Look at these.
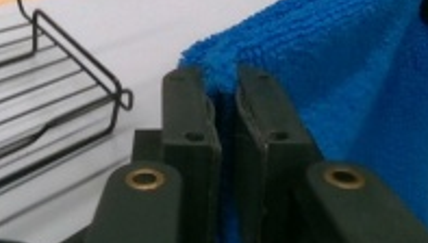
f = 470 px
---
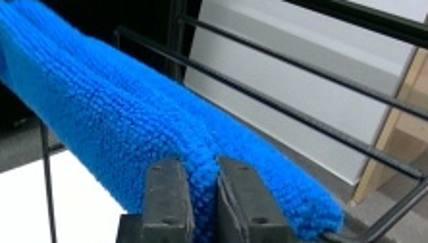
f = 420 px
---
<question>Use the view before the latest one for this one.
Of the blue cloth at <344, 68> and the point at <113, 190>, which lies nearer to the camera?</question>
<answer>The point at <113, 190> is nearer.</answer>
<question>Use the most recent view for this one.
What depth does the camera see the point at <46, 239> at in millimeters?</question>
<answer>Looks like 429 millimetres.</answer>
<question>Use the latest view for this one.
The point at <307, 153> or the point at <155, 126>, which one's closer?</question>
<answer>It's the point at <155, 126>.</answer>
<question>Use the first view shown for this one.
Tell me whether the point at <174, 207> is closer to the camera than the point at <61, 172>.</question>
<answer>yes</answer>
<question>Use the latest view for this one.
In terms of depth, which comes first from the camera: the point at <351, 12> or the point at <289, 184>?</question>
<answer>The point at <289, 184>, by the look of it.</answer>
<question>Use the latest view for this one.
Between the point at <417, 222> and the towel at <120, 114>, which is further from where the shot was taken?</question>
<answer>the point at <417, 222></answer>
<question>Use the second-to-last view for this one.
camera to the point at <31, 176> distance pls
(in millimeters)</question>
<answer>Around 291 millimetres.</answer>
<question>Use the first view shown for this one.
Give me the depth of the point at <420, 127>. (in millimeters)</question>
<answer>Roughly 191 millimetres from the viewpoint.</answer>
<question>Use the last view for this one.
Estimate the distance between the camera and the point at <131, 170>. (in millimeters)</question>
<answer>It's 105 millimetres away.</answer>
